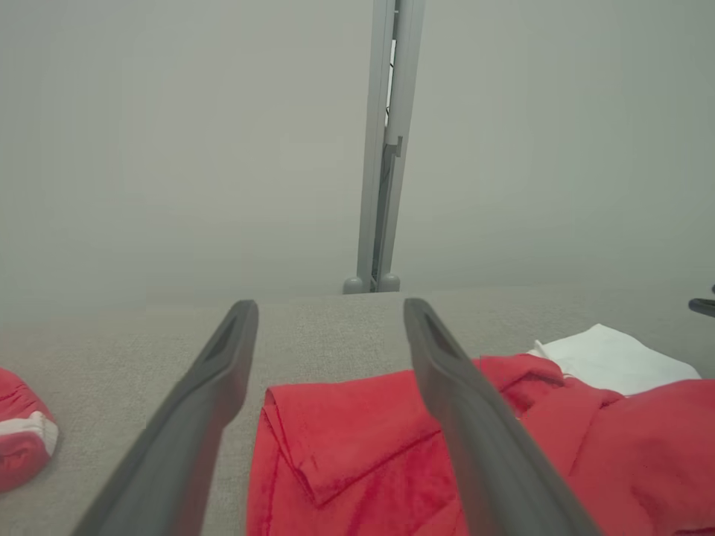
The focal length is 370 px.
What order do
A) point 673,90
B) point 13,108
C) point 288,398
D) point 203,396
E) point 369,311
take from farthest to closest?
point 673,90, point 13,108, point 369,311, point 288,398, point 203,396

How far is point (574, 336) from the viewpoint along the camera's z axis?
0.367 metres

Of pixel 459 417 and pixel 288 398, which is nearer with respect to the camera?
pixel 459 417

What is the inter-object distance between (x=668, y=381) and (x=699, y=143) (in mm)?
653

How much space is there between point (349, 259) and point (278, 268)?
0.441 feet

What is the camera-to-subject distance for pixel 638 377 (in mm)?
310

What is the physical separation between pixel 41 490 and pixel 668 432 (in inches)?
13.56

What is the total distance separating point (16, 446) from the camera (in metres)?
0.180

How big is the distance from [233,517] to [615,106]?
815mm

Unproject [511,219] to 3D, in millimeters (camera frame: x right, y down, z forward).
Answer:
(298, -94, 720)

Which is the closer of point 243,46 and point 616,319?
point 616,319

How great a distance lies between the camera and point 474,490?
0.209 ft

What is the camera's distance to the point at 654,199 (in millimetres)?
749

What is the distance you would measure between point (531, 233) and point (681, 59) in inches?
14.76

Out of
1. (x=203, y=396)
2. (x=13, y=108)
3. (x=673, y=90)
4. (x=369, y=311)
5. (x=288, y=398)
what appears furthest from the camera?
(x=673, y=90)

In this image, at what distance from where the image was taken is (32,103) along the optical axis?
0.485 metres

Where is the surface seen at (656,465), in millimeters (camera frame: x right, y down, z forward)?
(148, 98, 175)

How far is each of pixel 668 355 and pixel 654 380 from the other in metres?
0.070

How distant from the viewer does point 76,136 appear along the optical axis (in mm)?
516

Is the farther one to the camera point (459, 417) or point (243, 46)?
point (243, 46)

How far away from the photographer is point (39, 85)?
1.573 ft

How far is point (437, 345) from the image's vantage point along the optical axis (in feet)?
0.281

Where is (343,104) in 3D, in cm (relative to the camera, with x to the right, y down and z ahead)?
(-2.1, -25.5, 57.6)
